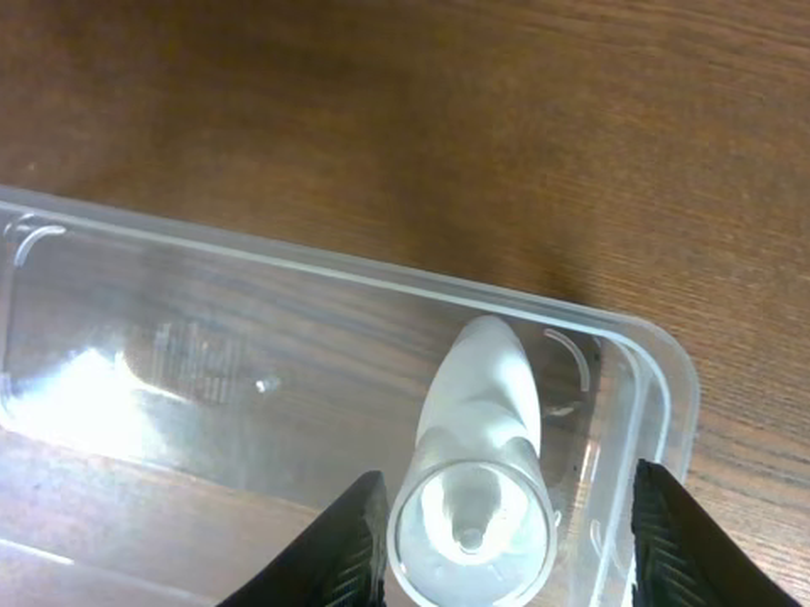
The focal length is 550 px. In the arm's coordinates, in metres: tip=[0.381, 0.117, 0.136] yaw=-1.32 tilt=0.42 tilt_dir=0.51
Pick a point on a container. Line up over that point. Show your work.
Container: at (194, 363)
Where the gripper would land: (528, 374)
Gap right in the picture ≈ -0.159 m
Gap up in the picture ≈ 0.001 m
Picture right, in the arm's axes = (cos(yaw), sin(yaw)) = (cos(-1.32), sin(-1.32)) = (0.248, -0.969)
Picture up, in the arm's axes = (-sin(yaw), cos(yaw)) = (0.969, 0.248)
Move = gap right × picture right + gap up × picture up = -0.159 × (0.248, -0.969) + 0.001 × (0.969, 0.248) = (-0.038, 0.154) m
Goal = tip + move = (0.381, 0.117) + (-0.038, 0.154) = (0.343, 0.271) m
Distance to move = √((-0.038)² + 0.154²) = 0.159 m
Lined up already (within 0.02 m)? 0.159 ≥ 0.02, so no
